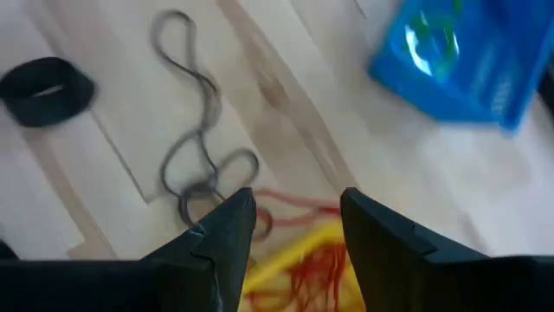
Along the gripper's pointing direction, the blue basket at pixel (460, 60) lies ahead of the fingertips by 17.4 centimeters.
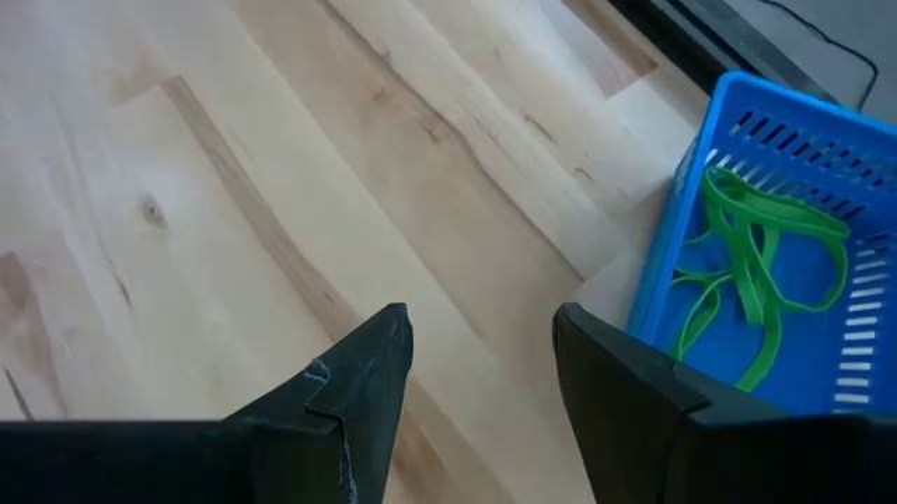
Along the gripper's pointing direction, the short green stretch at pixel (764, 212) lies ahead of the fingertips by 11.0 centimeters.
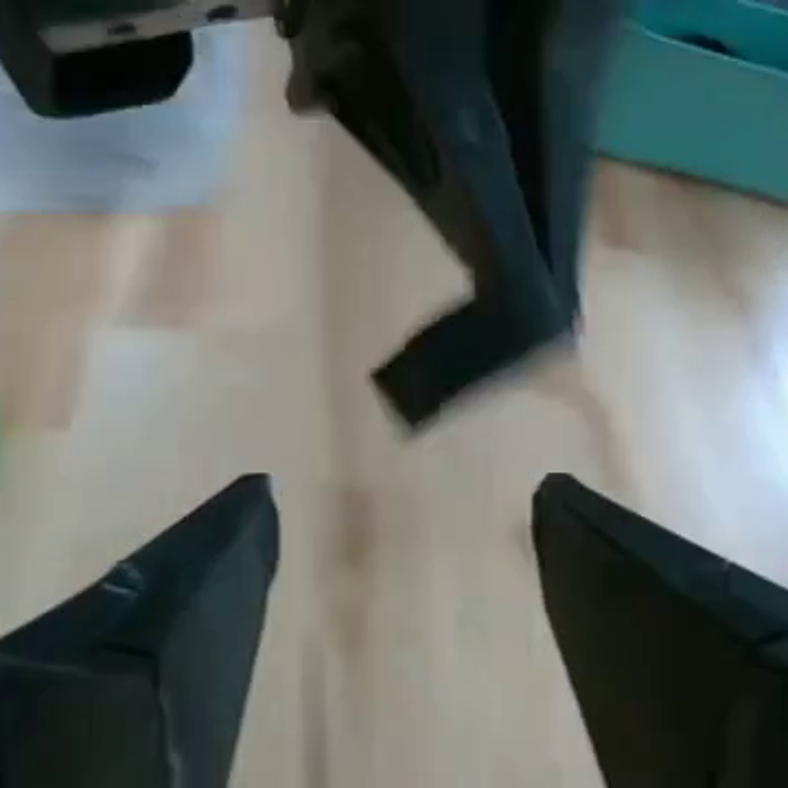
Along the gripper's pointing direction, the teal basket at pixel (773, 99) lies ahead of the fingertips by 28.6 centimeters.
